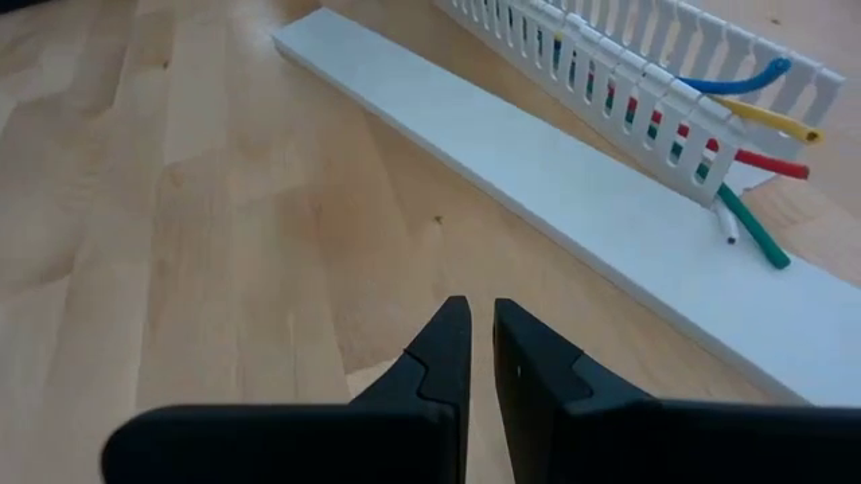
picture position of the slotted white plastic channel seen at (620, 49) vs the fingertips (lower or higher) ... higher
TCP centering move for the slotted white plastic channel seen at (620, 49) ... 8cm right and 7cm up
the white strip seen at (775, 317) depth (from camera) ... 15cm
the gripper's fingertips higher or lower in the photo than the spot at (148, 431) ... higher
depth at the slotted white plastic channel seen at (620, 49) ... 21cm
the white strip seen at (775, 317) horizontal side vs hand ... right
